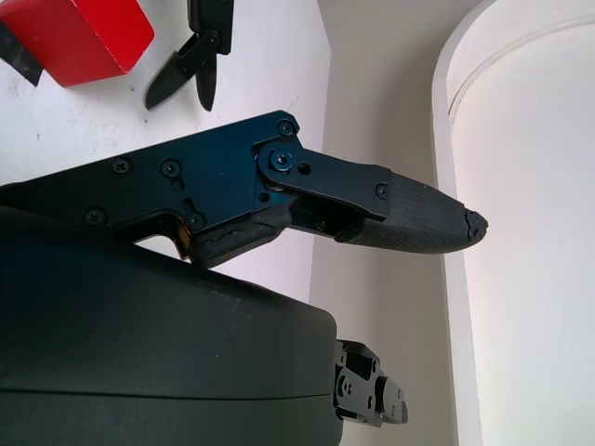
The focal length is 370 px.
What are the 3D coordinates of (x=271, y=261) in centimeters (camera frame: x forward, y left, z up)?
(55.4, 5.2, -5.7)

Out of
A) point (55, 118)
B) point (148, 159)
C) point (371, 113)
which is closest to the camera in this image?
point (148, 159)

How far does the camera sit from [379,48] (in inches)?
39.99

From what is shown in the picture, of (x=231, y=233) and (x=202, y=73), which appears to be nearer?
(x=231, y=233)

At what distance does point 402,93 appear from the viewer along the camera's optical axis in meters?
1.000

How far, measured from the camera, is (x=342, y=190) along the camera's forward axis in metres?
0.093

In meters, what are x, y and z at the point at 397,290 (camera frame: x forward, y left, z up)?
(0.799, -0.202, -0.146)

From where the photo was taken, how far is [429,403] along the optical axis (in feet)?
2.314

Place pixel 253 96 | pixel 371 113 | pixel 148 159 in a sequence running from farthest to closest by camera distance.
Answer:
pixel 371 113
pixel 253 96
pixel 148 159

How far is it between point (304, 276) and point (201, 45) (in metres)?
0.500

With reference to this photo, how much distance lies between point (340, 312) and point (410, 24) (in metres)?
0.830

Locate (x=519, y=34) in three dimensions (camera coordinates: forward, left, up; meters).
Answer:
(1.029, -0.609, 0.538)

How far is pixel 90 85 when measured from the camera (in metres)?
0.247

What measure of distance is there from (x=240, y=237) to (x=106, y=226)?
28 millimetres

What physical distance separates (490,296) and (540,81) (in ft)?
2.031

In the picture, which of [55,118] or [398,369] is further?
[398,369]

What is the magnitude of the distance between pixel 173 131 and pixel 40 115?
125 millimetres

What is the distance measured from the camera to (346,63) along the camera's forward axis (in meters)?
0.993

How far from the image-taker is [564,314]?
0.743 metres

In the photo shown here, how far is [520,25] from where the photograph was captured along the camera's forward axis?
0.999 m

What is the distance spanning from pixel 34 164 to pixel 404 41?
3.430 feet

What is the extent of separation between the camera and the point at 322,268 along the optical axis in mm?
783

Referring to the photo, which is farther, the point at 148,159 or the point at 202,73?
the point at 202,73
